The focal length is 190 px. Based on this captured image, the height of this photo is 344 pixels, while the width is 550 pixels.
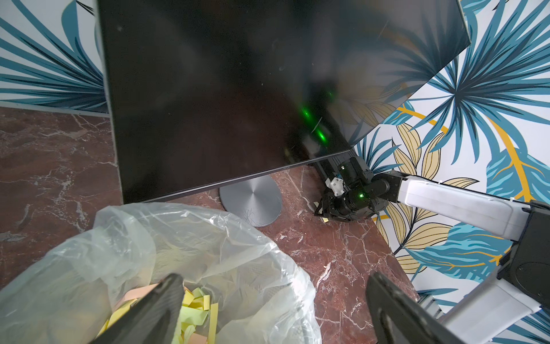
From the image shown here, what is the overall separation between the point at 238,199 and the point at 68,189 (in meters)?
0.352

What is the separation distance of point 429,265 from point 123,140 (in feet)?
3.095

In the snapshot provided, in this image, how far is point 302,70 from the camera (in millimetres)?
214

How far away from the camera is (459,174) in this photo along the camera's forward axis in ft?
2.054

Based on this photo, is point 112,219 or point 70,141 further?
point 70,141

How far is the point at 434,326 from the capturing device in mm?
62

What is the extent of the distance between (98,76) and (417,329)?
26.81 inches

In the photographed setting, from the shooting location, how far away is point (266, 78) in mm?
197

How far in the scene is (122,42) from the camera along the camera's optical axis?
4.57 inches

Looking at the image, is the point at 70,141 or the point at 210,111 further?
the point at 70,141

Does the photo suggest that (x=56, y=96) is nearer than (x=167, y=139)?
No

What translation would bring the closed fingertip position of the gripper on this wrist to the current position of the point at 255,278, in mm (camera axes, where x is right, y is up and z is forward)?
(-22, -69, 133)

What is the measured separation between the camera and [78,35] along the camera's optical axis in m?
0.405

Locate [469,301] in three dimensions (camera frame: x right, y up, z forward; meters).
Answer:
(0.375, -0.235, 0.369)

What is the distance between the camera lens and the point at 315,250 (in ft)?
1.899

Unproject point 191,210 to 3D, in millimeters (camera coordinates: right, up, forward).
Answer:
(-84, -37, 194)

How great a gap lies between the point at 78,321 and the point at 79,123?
46.6cm

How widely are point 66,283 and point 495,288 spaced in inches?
23.19

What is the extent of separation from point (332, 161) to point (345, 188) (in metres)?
0.187

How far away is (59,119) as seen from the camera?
1.492ft

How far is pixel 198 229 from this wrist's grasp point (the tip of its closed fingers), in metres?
0.140

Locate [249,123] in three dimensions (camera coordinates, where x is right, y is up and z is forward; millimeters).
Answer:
(-32, 56, 246)

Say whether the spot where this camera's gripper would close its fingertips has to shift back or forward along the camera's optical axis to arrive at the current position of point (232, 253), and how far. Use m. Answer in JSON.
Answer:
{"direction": "forward", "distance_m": 0.129}

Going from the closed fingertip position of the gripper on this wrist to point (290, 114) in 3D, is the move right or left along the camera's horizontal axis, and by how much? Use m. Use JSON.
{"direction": "right", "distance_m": 0.023}

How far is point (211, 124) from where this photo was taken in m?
0.212

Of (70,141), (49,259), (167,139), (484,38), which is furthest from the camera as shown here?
(484,38)

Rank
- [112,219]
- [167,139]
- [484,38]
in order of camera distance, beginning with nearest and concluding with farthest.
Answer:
[112,219]
[167,139]
[484,38]
